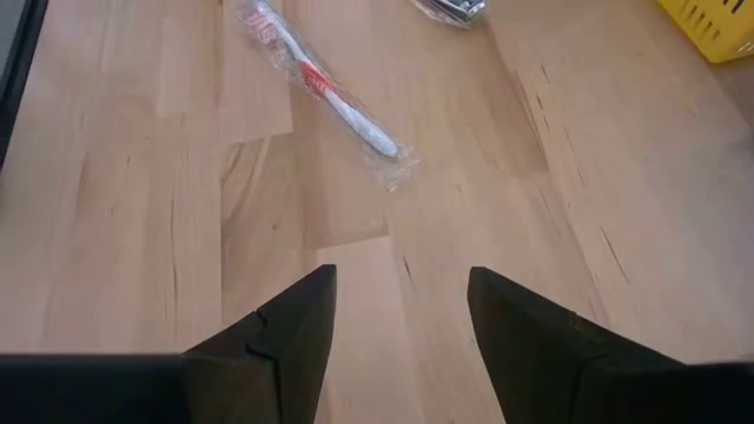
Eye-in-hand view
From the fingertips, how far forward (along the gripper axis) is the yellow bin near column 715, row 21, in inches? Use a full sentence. The approach-axis offset between the TCP and the yellow bin near column 715, row 21 is 5 inches.
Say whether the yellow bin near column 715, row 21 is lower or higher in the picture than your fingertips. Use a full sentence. In the picture, the yellow bin near column 715, row 21 appears higher than the fingertips.
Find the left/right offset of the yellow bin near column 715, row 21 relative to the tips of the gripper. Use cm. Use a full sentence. Centering the tool tip on the yellow bin near column 715, row 21 calls for a sideways translation of 18 centimeters right.
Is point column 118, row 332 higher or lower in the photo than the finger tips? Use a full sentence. Point column 118, row 332 is lower in the photo.
